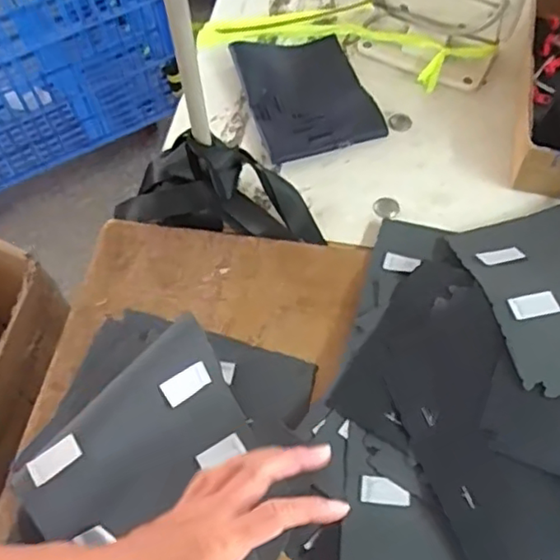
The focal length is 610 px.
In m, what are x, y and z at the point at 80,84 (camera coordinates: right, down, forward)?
(-0.485, -0.473, 1.563)

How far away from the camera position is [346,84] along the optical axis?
681mm

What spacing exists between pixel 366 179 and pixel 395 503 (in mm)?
328

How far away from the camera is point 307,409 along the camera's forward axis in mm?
485

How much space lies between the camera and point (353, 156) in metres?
0.65

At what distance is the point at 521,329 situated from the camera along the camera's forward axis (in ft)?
1.52

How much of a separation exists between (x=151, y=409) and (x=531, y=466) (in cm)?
28.3

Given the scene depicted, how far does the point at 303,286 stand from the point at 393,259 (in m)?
0.09

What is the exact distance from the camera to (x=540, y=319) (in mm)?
466

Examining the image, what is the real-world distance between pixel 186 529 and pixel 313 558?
14.3 cm

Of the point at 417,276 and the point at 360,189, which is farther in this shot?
the point at 360,189

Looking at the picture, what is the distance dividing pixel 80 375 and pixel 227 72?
379 mm

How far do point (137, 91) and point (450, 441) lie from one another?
1.42 m

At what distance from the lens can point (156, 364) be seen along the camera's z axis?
0.46 m

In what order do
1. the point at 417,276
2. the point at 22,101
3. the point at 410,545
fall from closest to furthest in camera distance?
the point at 410,545 → the point at 417,276 → the point at 22,101

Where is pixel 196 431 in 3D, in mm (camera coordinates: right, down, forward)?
(-65, 118, 467)

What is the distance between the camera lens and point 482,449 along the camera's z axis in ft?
1.43

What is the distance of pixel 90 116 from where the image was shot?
1.64 metres

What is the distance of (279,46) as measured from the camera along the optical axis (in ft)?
2.40

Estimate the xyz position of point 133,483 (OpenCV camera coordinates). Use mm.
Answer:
(-111, 154, 451)

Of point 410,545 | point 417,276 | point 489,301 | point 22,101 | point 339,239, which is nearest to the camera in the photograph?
point 410,545

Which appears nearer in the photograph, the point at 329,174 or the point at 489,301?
the point at 489,301
